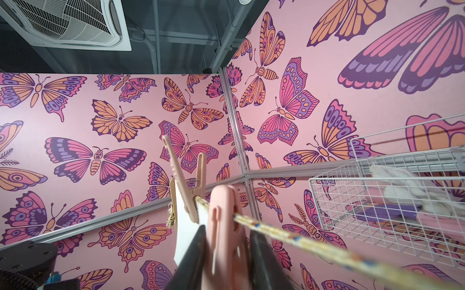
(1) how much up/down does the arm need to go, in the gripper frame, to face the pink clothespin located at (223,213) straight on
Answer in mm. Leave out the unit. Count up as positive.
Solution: +25
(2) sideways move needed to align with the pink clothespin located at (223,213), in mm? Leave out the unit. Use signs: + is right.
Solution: -3
